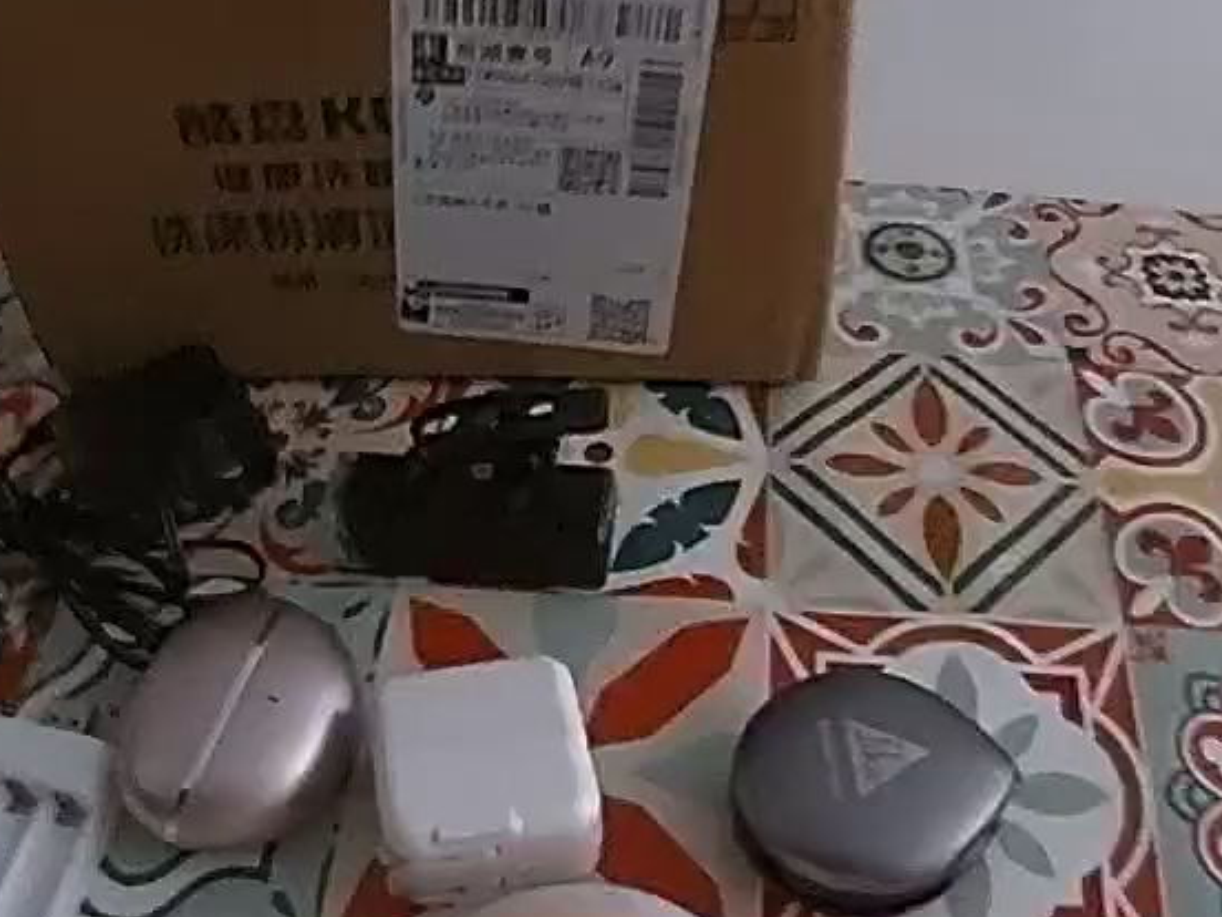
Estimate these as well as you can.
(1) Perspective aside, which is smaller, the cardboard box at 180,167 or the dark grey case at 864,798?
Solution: The dark grey case
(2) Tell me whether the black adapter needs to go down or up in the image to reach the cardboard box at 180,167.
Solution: Up
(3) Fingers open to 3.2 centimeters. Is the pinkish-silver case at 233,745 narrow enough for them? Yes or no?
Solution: No
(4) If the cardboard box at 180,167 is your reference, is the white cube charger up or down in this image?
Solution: Down
